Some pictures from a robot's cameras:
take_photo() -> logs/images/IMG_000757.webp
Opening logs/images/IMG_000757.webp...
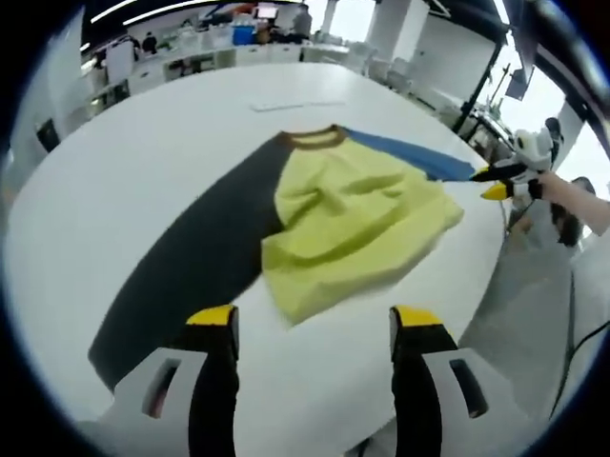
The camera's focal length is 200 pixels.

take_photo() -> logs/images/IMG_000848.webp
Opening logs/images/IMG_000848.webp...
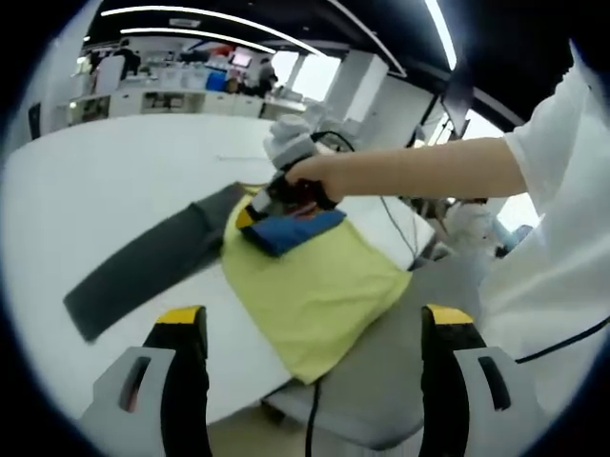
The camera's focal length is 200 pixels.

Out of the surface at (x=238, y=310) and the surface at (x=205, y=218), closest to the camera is the surface at (x=238, y=310).
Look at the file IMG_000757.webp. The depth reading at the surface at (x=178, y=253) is 18.8 cm.
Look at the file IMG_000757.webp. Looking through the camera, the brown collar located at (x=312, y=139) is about 34.9 cm away.
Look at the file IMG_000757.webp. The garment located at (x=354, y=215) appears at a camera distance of 23.7 cm.
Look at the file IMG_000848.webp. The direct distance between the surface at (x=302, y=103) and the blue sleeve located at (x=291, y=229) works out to 457.3 cm.
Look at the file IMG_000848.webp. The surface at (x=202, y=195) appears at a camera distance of 39.4 cm.
